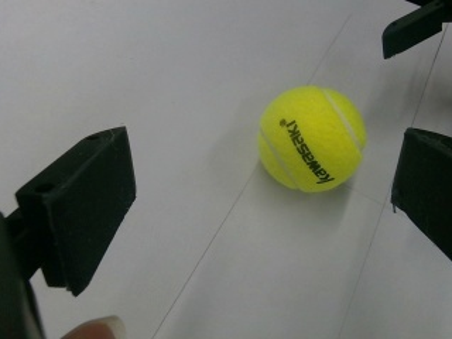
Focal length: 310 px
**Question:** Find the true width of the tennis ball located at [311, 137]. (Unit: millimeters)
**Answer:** ~63 mm

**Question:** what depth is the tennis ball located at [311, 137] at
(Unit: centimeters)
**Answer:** ~16.6 cm

